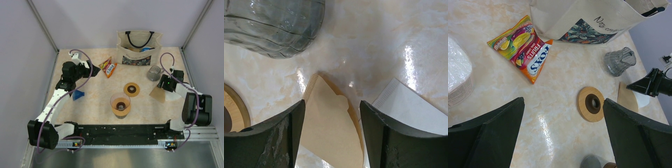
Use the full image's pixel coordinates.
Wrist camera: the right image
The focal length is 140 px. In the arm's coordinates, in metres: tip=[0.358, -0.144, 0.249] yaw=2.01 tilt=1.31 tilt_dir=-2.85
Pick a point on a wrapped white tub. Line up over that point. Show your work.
Wrapped white tub: pixel (456, 78)
Where the gripper would land: (517, 124)
Error right in the image ~ -0.122 m
Error up in the image ~ 0.048 m
Image right, in the arm's axes = (cos(yaw), sin(yaw)) = (cos(2.01), sin(2.01)) = (-0.425, 0.905)
Image up, in the arm's axes = (-sin(yaw), cos(yaw)) = (-0.905, -0.425)
Move = error right * image right + error up * image up = -0.122 * (-0.425, 0.905) + 0.048 * (-0.905, -0.425) = (0.008, -0.131) m
New position = tip + move = (0.358, -0.144) + (0.008, -0.131) = (0.366, -0.275) m
Length of the move = sqrt(0.008**2 + (-0.131)**2) = 0.131 m
Lined up already (within 0.02 m)? 0.131 >= 0.02, so no
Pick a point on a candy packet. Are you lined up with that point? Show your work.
Candy packet: pixel (523, 47)
Where the gripper would land: (517, 124)
Error right in the image ~ -0.022 m (measured parallel to the ground, though from here the point appears right of the landing spot)
Error up in the image ~ 0.178 m
Image right, in the arm's axes = (cos(yaw), sin(yaw)) = (cos(2.01), sin(2.01)) = (-0.425, 0.905)
Image up, in the arm's axes = (-sin(yaw), cos(yaw)) = (-0.905, -0.425)
Move = error right * image right + error up * image up = -0.022 * (-0.425, 0.905) + 0.178 * (-0.905, -0.425) = (-0.152, -0.096) m
New position = tip + move = (0.358, -0.144) + (-0.152, -0.096) = (0.206, -0.240) m
Length of the move = sqrt((-0.152)**2 + (-0.096)**2) = 0.180 m
Lined up (within 0.02 m)? 0.180 >= 0.02, so no
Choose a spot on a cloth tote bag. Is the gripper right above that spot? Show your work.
Cloth tote bag: pixel (588, 21)
Where the gripper would land: (517, 124)
Error right in the image ~ 0.113 m
Error up in the image ~ 0.247 m
Image right, in the arm's axes = (cos(yaw), sin(yaw)) = (cos(2.01), sin(2.01)) = (-0.425, 0.905)
Image up, in the arm's axes = (-sin(yaw), cos(yaw)) = (-0.905, -0.425)
Move = error right * image right + error up * image up = 0.113 * (-0.425, 0.905) + 0.247 * (-0.905, -0.425) = (-0.272, -0.003) m
New position = tip + move = (0.358, -0.144) + (-0.272, -0.003) = (0.086, -0.147) m
Length of the move = sqrt((-0.272)**2 + (-0.003)**2) = 0.272 m
Lined up (within 0.02 m)? 0.272 >= 0.02, so no
